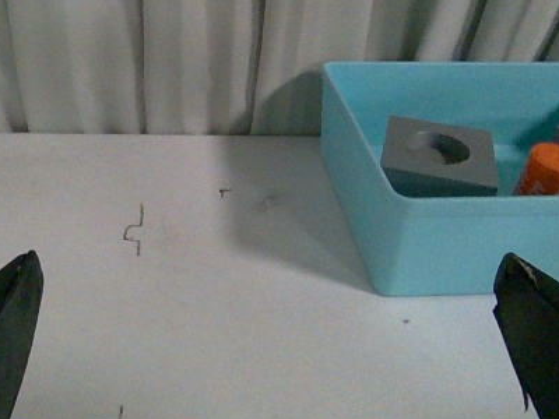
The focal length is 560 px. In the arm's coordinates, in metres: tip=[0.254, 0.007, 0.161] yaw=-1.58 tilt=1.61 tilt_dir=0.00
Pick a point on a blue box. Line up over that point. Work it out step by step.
Blue box: at (487, 233)
Where the gripper would land: below the picture
Gap right in the picture ≈ 0.197 m
Gap up in the picture ≈ 0.239 m
Picture right, in the arm's axes = (cos(yaw), sin(yaw)) = (cos(-1.58), sin(-1.58)) = (-0.009, -1.000)
Picture up, in the arm's axes = (-sin(yaw), cos(yaw)) = (1.000, -0.009)
Move = gap right × picture right + gap up × picture up = 0.197 × (-0.009, -1.000) + 0.239 × (1.000, -0.009) = (0.237, -0.199) m
Target = tip + move = (0.254, 0.007) + (0.237, -0.199) = (0.491, -0.192) m
Distance to move = √(0.237² + (-0.199)²) = 0.309 m
Already lined up (within 0.02 m)? 0.309 ≥ 0.02, so no
